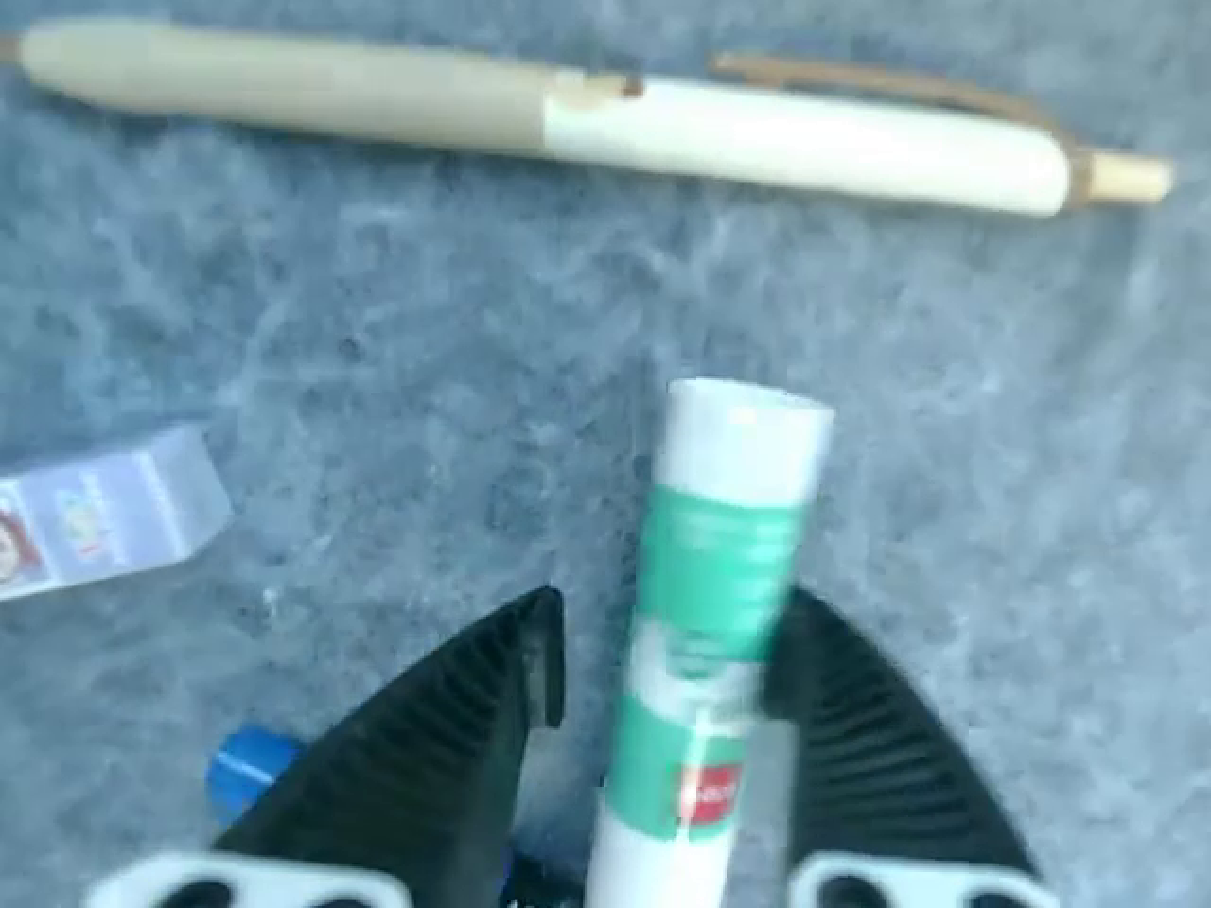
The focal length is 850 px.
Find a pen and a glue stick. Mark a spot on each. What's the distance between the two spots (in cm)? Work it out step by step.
Pen: at (943, 142), depth ≈ 10.6 cm
Glue stick: at (742, 449), depth ≈ 10.2 cm
Gap in the image plane ≈ 4.6 cm
Depth gap = 10.6 - 10.2 = 0.4 cm
Distance = sqrt(gap in the image plane^2 + depth gap^2) = sqrt(4.6^2 + 0.4^2) = 4.6 cm
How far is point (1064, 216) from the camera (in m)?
0.12
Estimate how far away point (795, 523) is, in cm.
10.8
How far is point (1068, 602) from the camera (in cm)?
12.6
